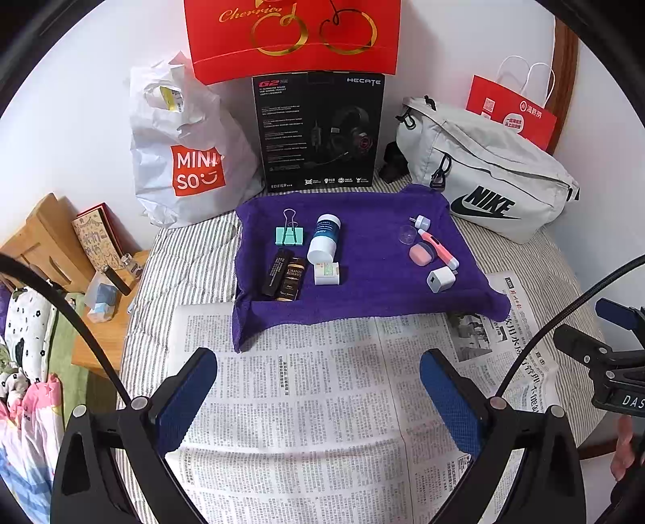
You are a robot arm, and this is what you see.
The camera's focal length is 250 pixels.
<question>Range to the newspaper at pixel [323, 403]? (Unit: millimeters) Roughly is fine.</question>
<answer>246</answer>
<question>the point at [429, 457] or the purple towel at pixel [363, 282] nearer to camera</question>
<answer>point at [429, 457]</answer>
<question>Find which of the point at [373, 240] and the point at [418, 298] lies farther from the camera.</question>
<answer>point at [373, 240]</answer>
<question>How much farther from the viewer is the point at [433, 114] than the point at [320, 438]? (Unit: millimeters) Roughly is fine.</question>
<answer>88</answer>
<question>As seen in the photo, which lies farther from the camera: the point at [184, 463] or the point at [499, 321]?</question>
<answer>point at [499, 321]</answer>
